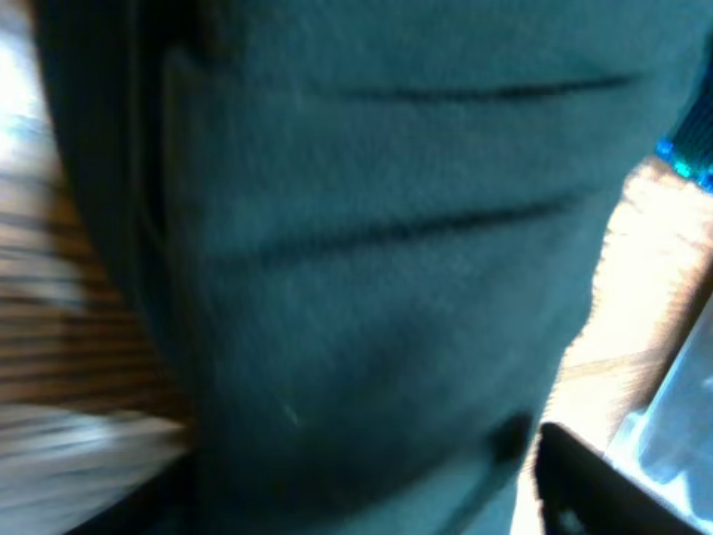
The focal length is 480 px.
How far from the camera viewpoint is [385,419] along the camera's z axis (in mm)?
71

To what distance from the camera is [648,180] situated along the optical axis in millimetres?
165

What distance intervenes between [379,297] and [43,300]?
1.77 inches

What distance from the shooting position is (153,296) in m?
0.068

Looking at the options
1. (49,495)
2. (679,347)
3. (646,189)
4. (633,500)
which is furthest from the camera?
(679,347)

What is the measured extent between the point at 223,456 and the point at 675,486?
0.328 meters

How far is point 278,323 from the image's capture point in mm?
62

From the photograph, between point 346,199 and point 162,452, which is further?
point 162,452

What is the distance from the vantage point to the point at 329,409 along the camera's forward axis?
0.068m

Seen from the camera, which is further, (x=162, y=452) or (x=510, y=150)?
(x=162, y=452)

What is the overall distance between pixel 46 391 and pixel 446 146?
0.219ft

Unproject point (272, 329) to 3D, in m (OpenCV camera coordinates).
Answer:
(-0.011, 0.008, 0.062)

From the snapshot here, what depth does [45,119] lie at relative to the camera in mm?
59

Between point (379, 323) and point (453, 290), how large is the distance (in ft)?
0.039

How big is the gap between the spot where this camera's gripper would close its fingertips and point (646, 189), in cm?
13.7

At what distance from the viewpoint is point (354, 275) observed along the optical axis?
64mm

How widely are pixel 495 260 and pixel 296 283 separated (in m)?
0.030

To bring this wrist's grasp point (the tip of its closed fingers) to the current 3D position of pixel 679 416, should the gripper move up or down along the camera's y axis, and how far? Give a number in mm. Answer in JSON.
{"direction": "down", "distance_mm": 61}

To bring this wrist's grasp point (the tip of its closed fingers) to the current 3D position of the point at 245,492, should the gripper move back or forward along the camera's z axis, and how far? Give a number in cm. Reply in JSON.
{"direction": "back", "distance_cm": 2.5}

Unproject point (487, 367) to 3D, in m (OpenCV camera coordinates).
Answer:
(0.021, 0.016, 0.075)

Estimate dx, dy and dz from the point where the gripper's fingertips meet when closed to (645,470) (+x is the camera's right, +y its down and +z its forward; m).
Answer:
(0.185, 0.100, 0.207)

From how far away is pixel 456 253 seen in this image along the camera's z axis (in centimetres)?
6.8

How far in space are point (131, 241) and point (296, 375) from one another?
28 mm

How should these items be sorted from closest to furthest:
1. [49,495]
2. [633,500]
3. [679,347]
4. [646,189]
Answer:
[633,500] → [49,495] → [646,189] → [679,347]

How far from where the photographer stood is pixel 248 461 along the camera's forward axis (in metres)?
0.068

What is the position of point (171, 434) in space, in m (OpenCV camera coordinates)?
(-0.033, 0.030, 0.090)
